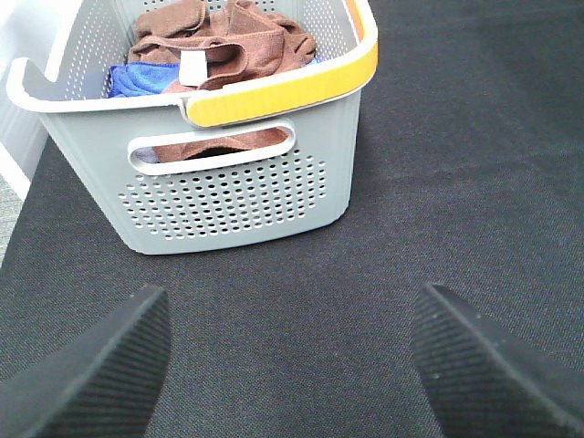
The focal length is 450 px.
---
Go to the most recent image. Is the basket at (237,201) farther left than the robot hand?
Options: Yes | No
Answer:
Yes
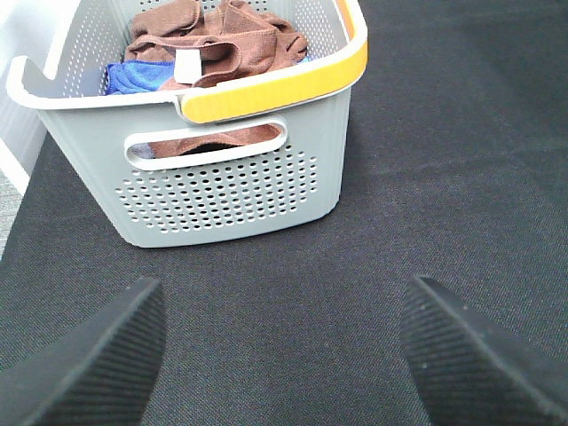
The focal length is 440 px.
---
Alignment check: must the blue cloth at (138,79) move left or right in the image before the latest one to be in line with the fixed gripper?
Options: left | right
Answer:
right
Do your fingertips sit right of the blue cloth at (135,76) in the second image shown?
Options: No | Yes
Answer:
Yes
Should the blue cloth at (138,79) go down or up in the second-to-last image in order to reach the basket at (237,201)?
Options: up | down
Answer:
down
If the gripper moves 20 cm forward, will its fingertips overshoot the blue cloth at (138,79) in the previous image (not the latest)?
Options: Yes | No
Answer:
No
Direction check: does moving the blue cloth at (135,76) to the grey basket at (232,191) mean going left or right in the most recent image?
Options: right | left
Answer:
right
